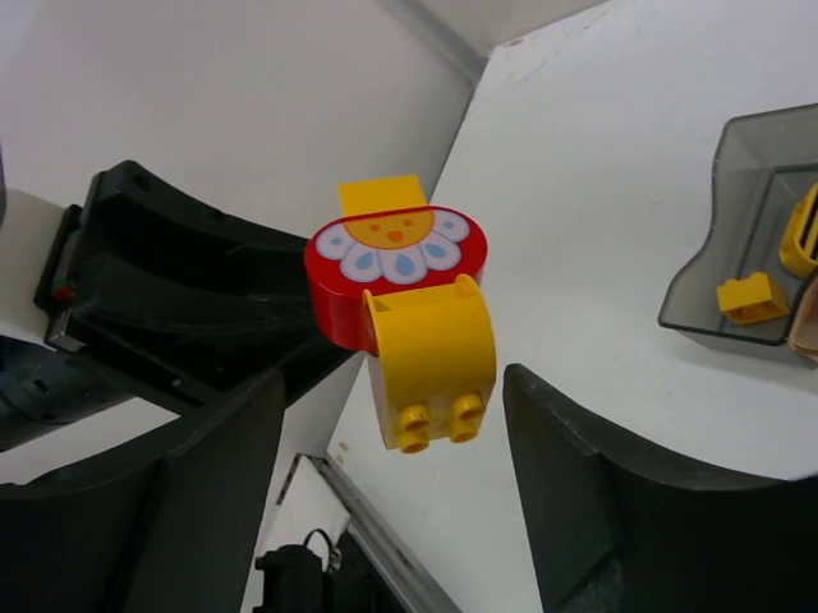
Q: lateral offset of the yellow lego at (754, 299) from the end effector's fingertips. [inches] 9.1in right
